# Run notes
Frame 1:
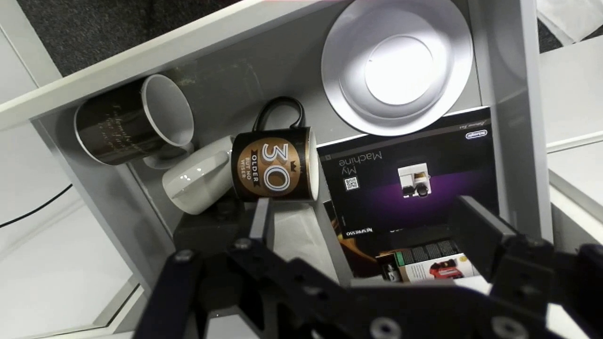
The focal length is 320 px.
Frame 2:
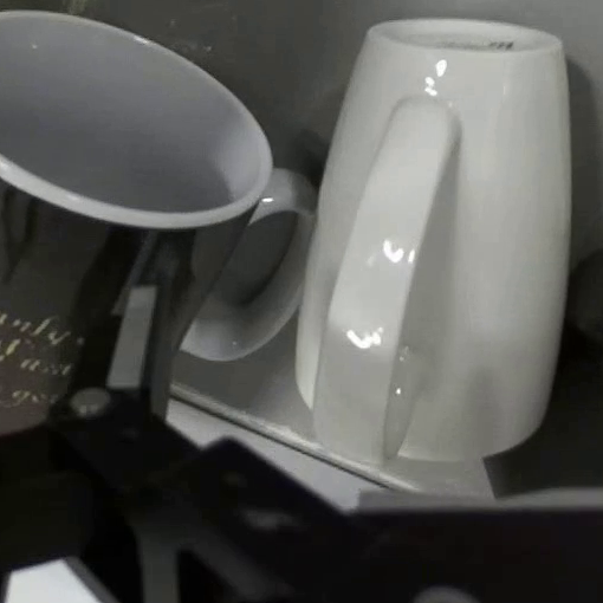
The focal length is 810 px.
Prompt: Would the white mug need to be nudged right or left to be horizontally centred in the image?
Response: left

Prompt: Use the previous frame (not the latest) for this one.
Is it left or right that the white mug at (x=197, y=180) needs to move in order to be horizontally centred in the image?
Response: right

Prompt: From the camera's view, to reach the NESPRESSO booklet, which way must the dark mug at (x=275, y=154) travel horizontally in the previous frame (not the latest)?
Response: right

